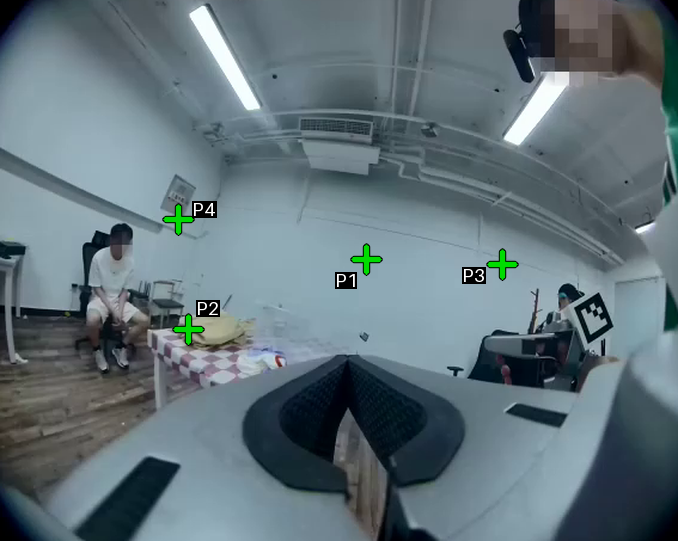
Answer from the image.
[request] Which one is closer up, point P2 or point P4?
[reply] Point P2
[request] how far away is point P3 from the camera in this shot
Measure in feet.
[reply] 7 ft
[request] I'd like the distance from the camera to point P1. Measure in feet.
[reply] 8 ft
